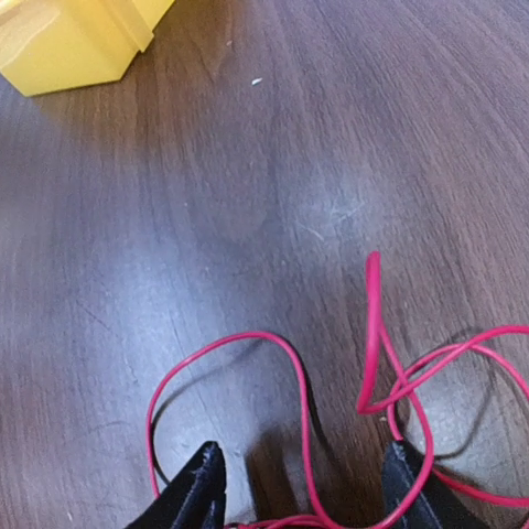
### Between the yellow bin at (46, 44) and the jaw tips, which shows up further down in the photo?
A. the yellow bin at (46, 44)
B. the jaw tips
B

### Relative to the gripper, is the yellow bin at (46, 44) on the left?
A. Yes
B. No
A

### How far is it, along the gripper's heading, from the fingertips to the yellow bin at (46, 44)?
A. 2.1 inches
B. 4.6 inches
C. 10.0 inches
B

